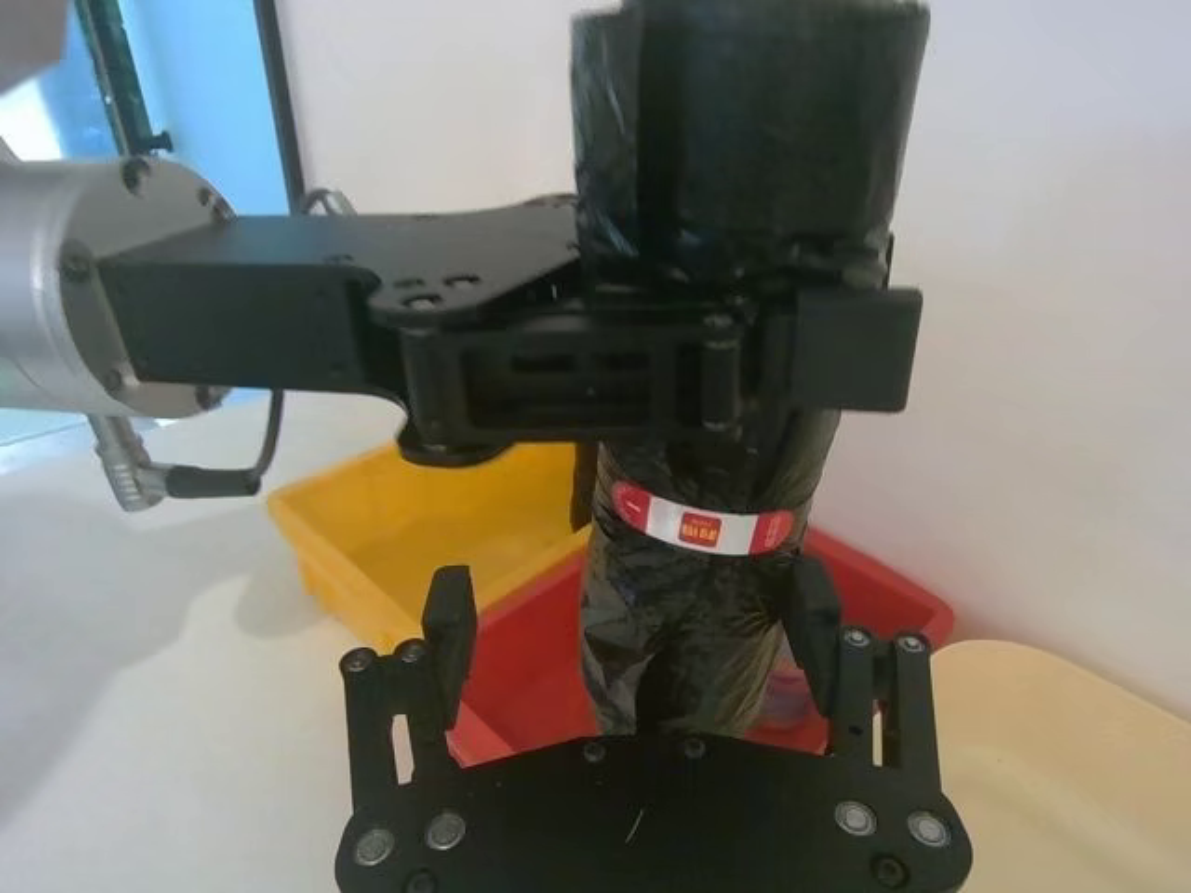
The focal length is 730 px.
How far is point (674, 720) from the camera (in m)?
0.165
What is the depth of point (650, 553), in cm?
14.2
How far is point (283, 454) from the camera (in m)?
0.631
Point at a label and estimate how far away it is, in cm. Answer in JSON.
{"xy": [680, 525], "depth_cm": 13.5}
